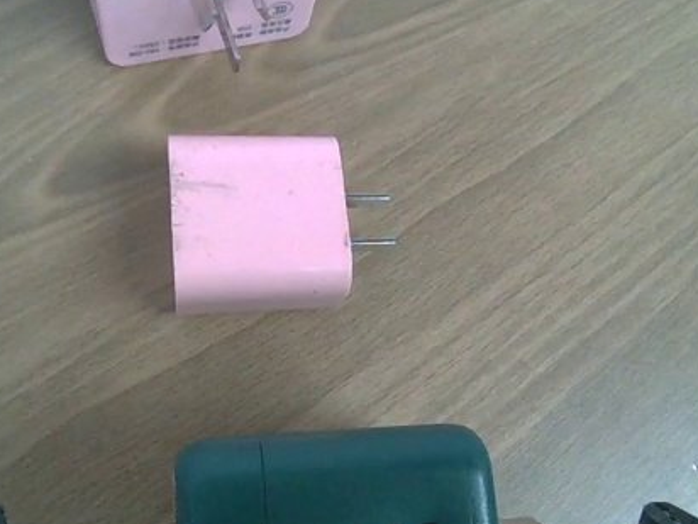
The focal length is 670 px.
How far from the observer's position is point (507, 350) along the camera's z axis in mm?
189

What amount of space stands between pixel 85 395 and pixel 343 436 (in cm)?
7.6

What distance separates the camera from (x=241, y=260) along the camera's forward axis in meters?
0.15

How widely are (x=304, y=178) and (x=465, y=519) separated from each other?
3.40 inches

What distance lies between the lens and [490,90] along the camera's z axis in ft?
0.71

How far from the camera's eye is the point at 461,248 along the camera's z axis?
196 mm

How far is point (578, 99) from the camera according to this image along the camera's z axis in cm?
22.4

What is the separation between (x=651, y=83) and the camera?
23.3 cm

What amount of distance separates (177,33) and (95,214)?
5.5 cm

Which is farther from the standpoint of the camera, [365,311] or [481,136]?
[481,136]

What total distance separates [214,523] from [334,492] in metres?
0.02

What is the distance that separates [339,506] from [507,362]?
92 millimetres

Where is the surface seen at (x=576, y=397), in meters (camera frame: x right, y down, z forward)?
(0.064, 0.039, 0.189)

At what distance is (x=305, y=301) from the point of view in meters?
0.16

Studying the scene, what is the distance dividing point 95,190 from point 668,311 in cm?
17.1

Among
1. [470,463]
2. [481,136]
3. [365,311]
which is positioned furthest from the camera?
[481,136]

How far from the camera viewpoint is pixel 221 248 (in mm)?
151

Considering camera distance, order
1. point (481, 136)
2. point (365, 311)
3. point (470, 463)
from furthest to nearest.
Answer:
point (481, 136) > point (365, 311) > point (470, 463)

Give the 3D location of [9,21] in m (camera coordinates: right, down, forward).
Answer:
(-0.096, -0.068, 0.186)

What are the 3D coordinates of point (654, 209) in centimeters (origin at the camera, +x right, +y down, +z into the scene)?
(9.6, -1.6, 21.7)

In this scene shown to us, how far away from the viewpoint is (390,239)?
0.19m

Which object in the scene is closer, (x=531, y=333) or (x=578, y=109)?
(x=531, y=333)

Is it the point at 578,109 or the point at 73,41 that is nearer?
the point at 73,41
